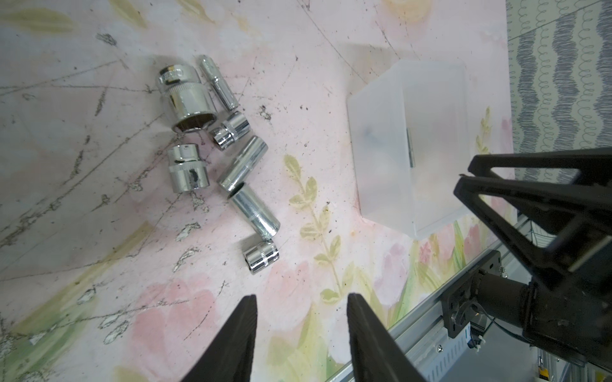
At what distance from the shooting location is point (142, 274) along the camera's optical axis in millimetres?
150

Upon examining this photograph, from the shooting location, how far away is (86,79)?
0.439 feet

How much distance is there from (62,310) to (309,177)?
194 mm

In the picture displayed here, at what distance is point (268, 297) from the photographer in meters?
0.198

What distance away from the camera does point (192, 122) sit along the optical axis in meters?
0.146

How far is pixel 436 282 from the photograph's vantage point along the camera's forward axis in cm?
33.5

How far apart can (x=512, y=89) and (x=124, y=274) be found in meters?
0.785

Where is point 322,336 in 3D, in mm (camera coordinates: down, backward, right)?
(150, -228, 22)

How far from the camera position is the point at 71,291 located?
0.132 metres

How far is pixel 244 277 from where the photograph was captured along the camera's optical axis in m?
0.186

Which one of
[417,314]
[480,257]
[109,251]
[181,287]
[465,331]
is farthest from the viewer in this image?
[480,257]

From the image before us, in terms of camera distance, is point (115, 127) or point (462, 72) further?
point (462, 72)

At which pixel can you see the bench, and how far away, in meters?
(83, 214), 0.134 meters

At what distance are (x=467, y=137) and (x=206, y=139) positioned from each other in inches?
10.36

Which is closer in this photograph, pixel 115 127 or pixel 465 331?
pixel 115 127

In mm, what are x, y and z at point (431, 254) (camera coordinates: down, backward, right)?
(97, -327, 197)

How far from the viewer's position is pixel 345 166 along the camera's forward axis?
24.0 cm

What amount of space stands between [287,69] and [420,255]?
29.4 cm

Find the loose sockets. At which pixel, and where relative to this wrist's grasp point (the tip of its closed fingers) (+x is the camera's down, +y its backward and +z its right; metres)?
(243,163), offset (-0.067, -0.074, -0.046)
